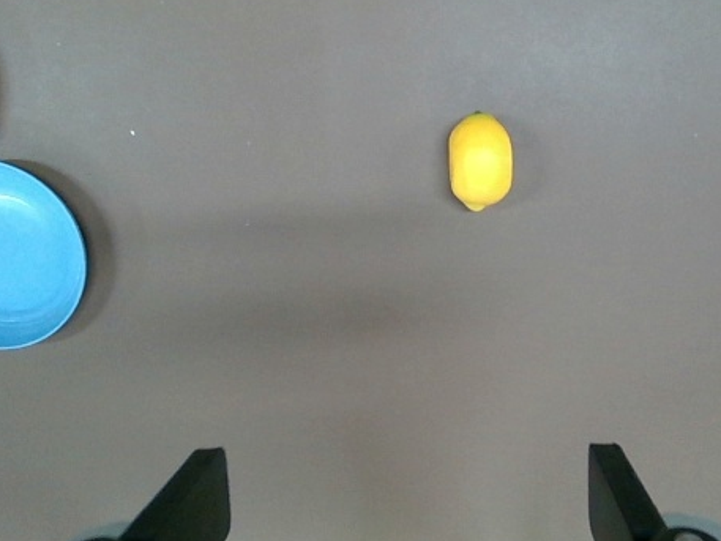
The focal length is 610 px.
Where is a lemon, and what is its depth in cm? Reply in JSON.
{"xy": [478, 141], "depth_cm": 54.9}
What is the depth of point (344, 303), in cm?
63.8
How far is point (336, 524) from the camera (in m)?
0.690
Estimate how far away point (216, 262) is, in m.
0.633
